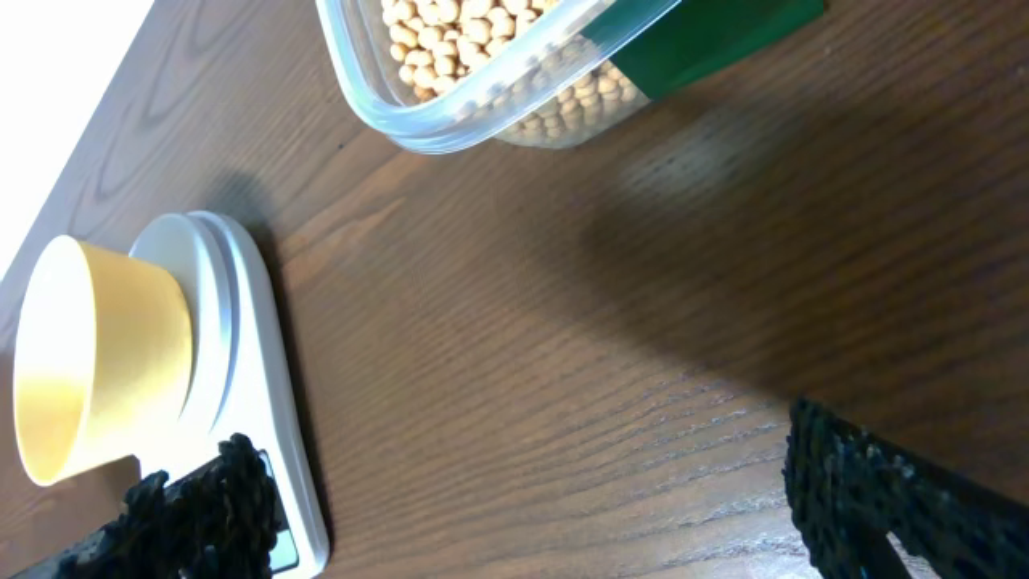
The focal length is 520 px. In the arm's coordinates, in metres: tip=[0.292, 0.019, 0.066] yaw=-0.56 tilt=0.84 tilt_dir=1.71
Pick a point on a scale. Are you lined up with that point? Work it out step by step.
Scale: pixel (198, 243)
Going straight down, the gripper lands at: (662, 441)
Error right in the image ≈ -0.230 m
Error up in the image ≈ 0.088 m
Image right, in the arm's axes = (cos(yaw), sin(yaw)) = (cos(-0.56), sin(-0.56)) = (0.847, -0.531)
Image up, in the arm's axes = (-sin(yaw), cos(yaw)) = (0.531, 0.847)
Move = error right × image right + error up × image up = -0.230 × (0.847, -0.531) + 0.088 × (0.531, 0.847) = (-0.148, 0.197) m
New position = tip + move = (0.292, 0.019) + (-0.148, 0.197) = (0.144, 0.216) m
Distance to move = √((-0.148)² + 0.197²) = 0.246 m
Lined up (within 0.02 m)? 0.246 ≥ 0.02, so no
